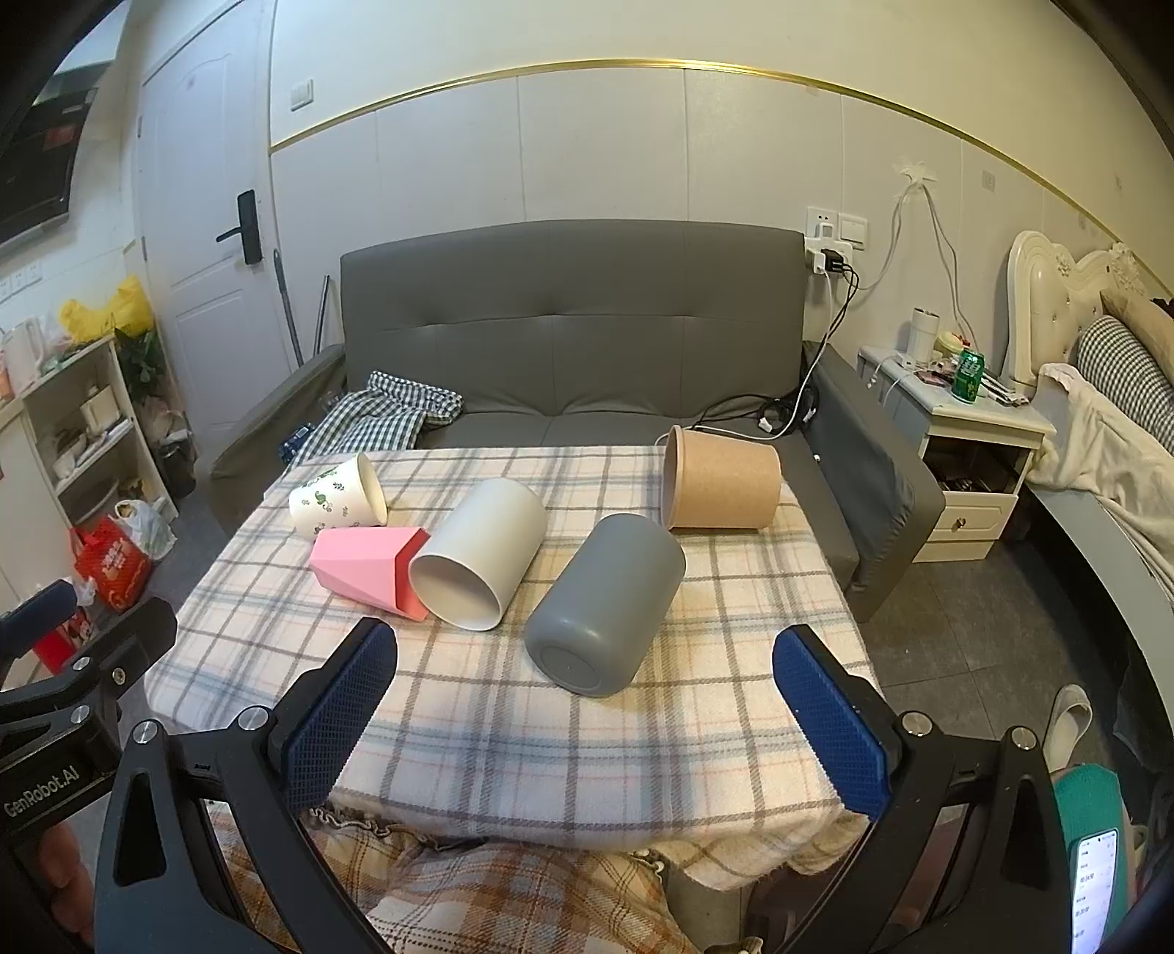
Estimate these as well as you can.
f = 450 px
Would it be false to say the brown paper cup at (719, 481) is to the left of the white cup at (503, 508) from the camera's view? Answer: yes
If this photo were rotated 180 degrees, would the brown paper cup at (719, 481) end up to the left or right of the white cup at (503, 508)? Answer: left
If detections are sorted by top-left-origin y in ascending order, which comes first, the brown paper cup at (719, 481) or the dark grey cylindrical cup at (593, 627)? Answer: the brown paper cup
